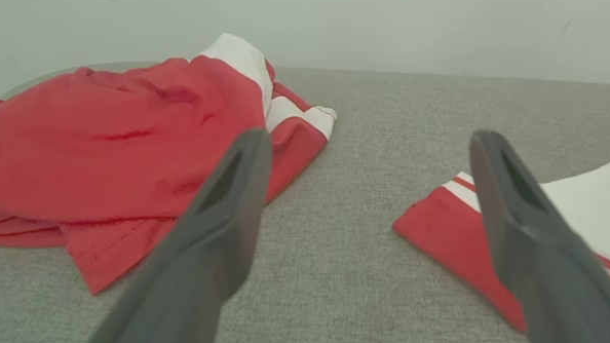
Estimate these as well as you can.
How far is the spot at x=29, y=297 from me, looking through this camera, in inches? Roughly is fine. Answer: about 10 in
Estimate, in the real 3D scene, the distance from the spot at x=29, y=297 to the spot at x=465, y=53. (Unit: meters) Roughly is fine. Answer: about 0.55 m
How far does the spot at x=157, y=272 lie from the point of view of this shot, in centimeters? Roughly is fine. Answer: about 8 cm
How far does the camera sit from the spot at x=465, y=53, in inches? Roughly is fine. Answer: about 25 in
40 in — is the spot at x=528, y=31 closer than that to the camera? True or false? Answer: true
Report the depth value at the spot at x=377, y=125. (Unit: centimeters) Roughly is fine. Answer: about 36 cm
